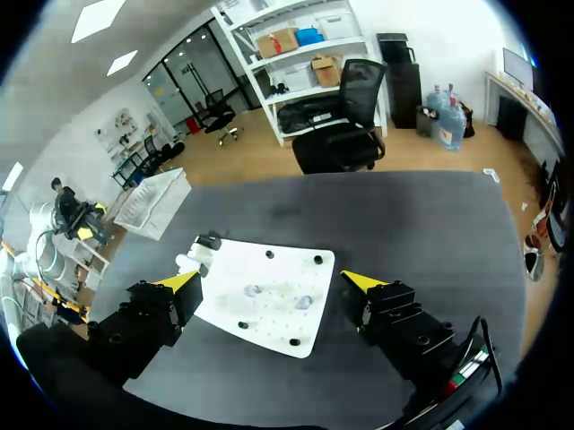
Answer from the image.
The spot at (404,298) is 16cm above the table.
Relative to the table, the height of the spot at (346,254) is 0cm.
